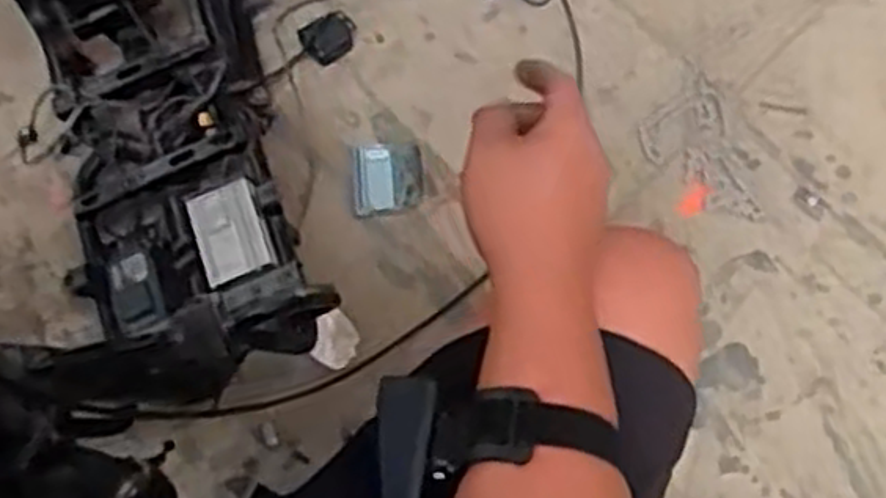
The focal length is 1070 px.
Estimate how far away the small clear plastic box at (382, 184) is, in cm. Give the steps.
Opposite edges: (386, 142), (386, 214)
Actual span ≈ 8.1 cm
Span in pixels = 214 - 142 = 72 px
Distance = focal length × actual span / span in pixels = 1070 × 8.1 / 72 = 120.4 cm
